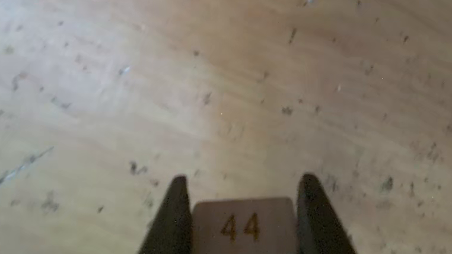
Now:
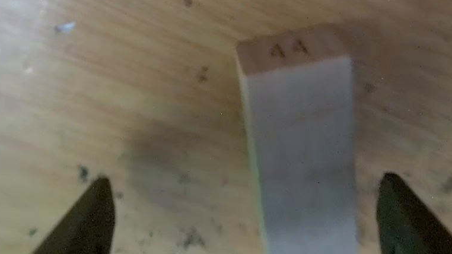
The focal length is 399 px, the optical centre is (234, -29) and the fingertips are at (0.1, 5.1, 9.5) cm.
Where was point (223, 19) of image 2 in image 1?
[218, 63]
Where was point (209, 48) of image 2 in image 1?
[210, 82]
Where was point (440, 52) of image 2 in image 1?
[364, 82]
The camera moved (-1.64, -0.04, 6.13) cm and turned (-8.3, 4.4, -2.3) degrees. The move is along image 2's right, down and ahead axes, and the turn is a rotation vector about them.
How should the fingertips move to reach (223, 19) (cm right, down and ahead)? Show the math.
In image 1: (218, 63)
Lens distortion: small
Corrected for the turn = (218, 63) rotated by (8.3, -4.4, 2.3) degrees = (185, 3)
Parallax in x = 185 - 223 = -38 px
Pixels from centre = 185 - 234 = -49 px
Depth = (focal length * move right - pixels from centre * move ahead) / parallax = (399 * (-1.64) - (-49) * 6.13) / (-38) = (-654.36 - (-300.37)) / (-38) = -353.99 / (-38) = 9.3 cm
Right of the camera = (x - centre x) * depth / focal length = (223 - 234) * 9.3 / 399 = -0.3 cm
Down from the camera = (y - centre y) * depth / focal length = (19 - (-29)) * 9.3 / 399 = 1.1 cm
Offset = (right, down, depth) - fingertips = (-0.3, 1.1, 9.3) - (0.1, 5.1, 9.5) = (-0.4, -4.0, -0.2) cm
Is that point where the fingertips would close? no
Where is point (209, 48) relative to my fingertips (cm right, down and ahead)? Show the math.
In image 1: (210, 82)
Lens distortion: small
Corrected for the turn = (210, 82) rotated by (8.3, -4.4, 2.3) degrees = (177, 21)
Parallax in x = 177 - 209 = -32 px
Pixels from centre = 177 - 234 = -57 px
Depth = (focal length * move right - pixels from centre * move ahead) / parallax = (399 * (-1.64) - (-57) * 6.13) / (-32) = (-654.36 - (-349.41)) / (-32) = -304.95 / (-32) = 9.5 cm
Right of the camera = (x - centre x) * depth / focal length = (209 - 234) * 9.5 / 399 = -0.6 cm
Down from the camera = (y - centre y) * depth / focal length = (48 - (-29)) * 9.5 / 399 = 1.8 cm
Offset = (right, down, depth) - fingertips = (-0.6, 1.8, 9.5) - (0.1, 5.1, 9.5) = (-0.7, -3.3, 0.0) cm
Is that point where the fingertips would close? no
